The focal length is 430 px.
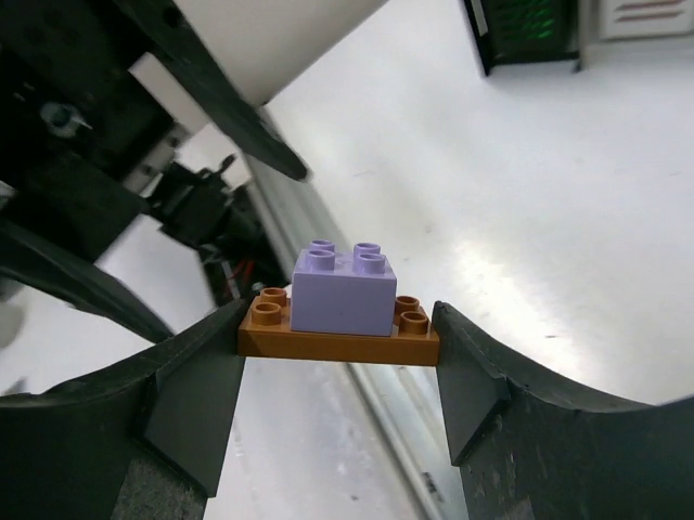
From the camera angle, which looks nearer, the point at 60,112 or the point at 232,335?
the point at 232,335

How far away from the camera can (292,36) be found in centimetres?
69.9

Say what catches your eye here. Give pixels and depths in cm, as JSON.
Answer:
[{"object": "pale purple lego", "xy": [342, 290], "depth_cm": 13.0}, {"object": "brown lego plate", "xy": [336, 342], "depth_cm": 13.1}, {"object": "white bin", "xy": [645, 17], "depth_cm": 39.2}, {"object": "black bin", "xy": [526, 33], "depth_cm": 44.5}]

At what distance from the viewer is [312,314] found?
13.2 centimetres

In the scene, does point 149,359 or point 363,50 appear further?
point 363,50

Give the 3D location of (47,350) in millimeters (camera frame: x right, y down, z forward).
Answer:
(-519, 157, 705)

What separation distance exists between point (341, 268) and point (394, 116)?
46.1cm

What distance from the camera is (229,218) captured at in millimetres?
508

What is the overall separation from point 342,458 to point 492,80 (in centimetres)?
45.0

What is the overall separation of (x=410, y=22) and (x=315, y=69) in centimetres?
16.5

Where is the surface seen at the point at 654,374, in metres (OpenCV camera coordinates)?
(0.224, 0.088, 0.317)

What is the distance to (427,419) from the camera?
15.13 inches

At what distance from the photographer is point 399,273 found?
0.455 meters

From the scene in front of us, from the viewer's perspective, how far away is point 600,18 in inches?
16.13

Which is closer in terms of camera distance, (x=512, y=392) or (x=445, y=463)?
(x=512, y=392)

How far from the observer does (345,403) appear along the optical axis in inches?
16.44

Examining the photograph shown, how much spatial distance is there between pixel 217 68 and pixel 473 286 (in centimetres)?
31.1

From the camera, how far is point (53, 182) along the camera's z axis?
183mm
